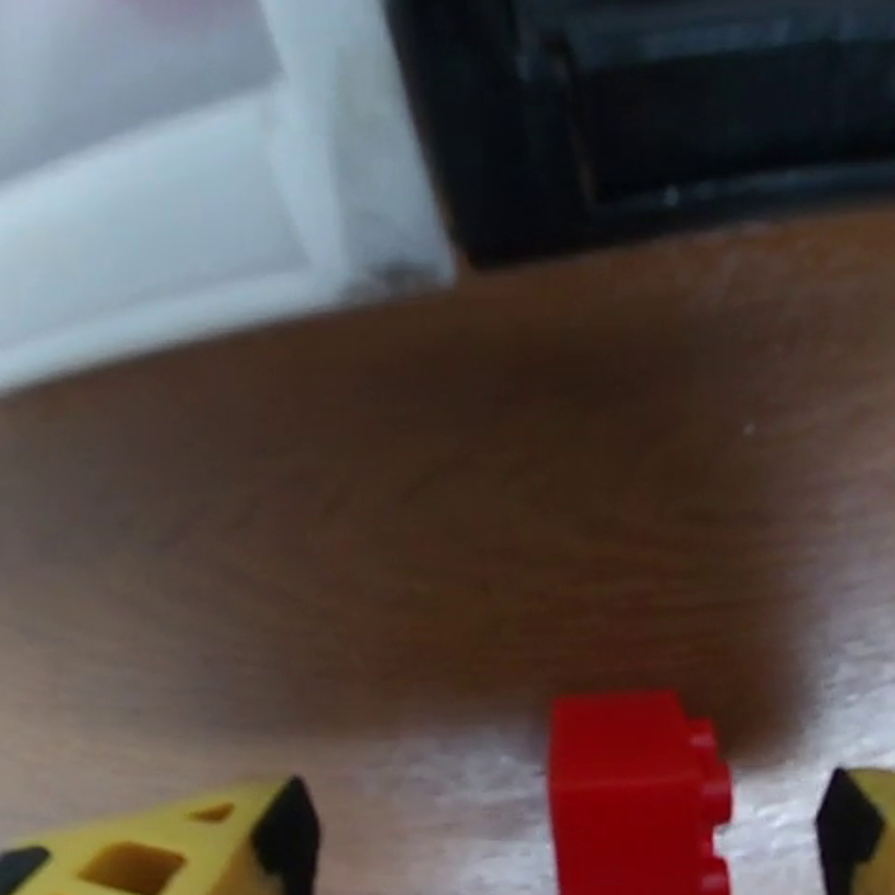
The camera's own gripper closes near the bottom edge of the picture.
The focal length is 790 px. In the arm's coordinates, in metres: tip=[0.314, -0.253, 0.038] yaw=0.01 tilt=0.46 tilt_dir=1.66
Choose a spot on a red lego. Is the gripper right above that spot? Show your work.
Red lego: at (640, 864)
Spot straight below the gripper: (567, 825)
Error right in the image ≈ 0.010 m
Error up in the image ≈ -0.005 m
Image right, in the arm's axes = (cos(yaw), sin(yaw)) = (cos(0.01), sin(0.01)) = (1.000, 0.010)
Image up, in the arm's axes = (-sin(yaw), cos(yaw)) = (-0.010, 1.000)
Move = error right · image right + error up · image up = 0.010 · (1.000, 0.010) + (-0.005) · (-0.010, 1.000) = (0.010, -0.005) m
Target = tip + move = (0.314, -0.253) + (0.010, -0.005) = (0.324, -0.258) m
Length of the move = √(0.010² + (-0.005)²) = 0.011 m
Lined up (within 0.02 m)? 0.011 < 0.02, so yes
